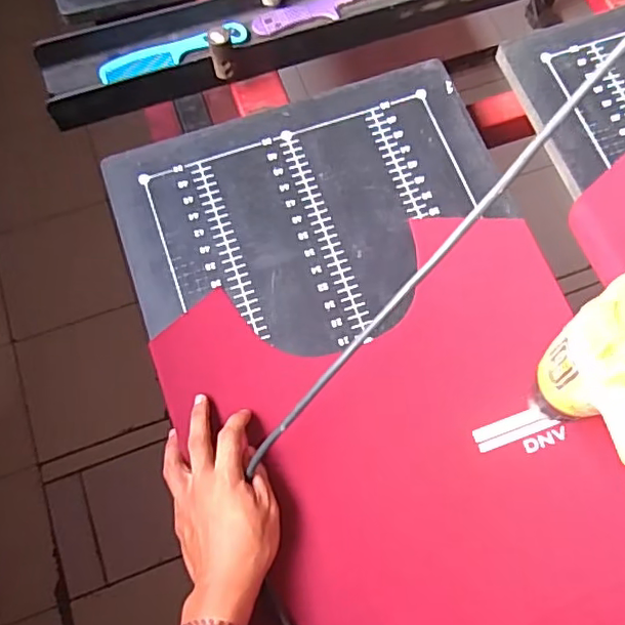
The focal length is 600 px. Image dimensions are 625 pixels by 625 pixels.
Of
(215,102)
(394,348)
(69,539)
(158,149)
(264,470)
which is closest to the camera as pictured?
(264,470)

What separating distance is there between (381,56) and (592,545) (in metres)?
1.848

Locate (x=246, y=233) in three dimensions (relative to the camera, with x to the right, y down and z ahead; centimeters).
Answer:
(-6.8, -8.3, 62.6)

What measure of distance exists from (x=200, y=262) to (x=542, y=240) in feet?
1.538

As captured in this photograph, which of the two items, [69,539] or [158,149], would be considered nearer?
[158,149]

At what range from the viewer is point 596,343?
366 mm

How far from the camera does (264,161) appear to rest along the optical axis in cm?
65.0

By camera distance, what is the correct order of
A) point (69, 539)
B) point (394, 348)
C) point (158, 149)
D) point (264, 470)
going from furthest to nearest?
1. point (69, 539)
2. point (158, 149)
3. point (394, 348)
4. point (264, 470)

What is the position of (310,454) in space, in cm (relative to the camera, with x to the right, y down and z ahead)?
(-0.1, 13.1, 55.1)

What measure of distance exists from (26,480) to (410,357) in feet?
3.929

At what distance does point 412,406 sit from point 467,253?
6.30 inches

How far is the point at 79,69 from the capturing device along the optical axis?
710 mm

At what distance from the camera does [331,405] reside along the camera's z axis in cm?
56.6

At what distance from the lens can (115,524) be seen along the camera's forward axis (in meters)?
1.444

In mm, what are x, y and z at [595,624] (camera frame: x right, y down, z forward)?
(239, 264, 492)

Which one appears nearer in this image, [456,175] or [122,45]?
[456,175]

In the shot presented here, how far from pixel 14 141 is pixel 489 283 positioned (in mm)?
1682

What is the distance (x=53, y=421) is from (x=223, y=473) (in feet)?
3.728

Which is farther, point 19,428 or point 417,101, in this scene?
point 19,428

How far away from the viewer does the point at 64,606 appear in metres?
1.371

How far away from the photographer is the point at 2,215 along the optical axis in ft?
5.629

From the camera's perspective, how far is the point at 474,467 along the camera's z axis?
1.824ft

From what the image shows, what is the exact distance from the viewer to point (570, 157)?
0.648 meters
